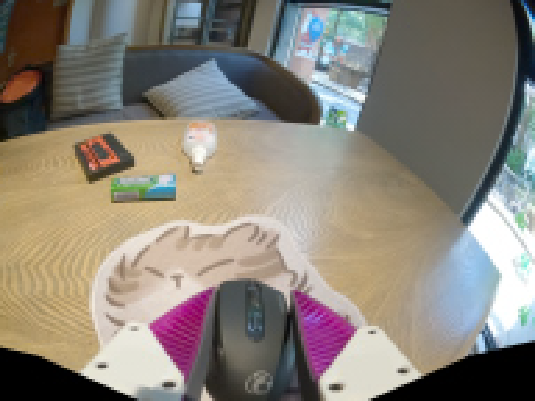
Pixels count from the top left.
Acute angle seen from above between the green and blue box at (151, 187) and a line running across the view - 21 degrees
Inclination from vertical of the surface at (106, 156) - 89 degrees
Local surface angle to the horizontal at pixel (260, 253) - 1 degree
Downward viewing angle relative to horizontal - 36 degrees
